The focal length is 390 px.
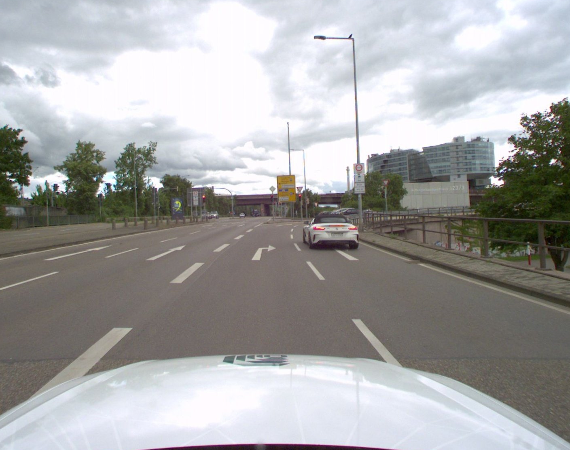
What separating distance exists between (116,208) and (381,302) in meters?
55.9

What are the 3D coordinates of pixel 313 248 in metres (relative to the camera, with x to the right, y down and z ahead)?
(0.99, 0.87, 15.00)

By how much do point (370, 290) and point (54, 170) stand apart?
48.6m

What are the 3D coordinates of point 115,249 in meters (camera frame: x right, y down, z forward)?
(-6.76, 0.96, 14.93)

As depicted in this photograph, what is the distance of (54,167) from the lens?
45171mm

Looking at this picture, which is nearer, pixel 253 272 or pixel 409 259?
pixel 253 272

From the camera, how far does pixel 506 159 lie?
31.0 meters

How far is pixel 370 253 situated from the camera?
1384 centimetres

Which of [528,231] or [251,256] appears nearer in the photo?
[251,256]

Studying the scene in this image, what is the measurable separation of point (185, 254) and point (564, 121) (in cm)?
2548

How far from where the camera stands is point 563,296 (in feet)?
22.0

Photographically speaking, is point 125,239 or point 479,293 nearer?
point 479,293

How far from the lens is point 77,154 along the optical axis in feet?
153

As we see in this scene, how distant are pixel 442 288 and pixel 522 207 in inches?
1023

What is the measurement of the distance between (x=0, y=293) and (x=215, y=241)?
11.8 meters

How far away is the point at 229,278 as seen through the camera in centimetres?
859

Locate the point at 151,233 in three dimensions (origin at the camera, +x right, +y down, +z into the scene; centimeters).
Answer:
(-863, 56, 2444)

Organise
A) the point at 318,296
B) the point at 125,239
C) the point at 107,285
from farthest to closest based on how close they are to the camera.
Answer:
the point at 125,239 → the point at 107,285 → the point at 318,296

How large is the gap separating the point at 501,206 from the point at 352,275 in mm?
24459

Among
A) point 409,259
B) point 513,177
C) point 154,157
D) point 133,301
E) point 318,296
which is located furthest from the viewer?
point 154,157

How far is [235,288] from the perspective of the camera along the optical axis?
7.59 m

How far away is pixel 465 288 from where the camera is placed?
25.6 feet

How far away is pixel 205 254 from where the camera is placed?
42.1 feet
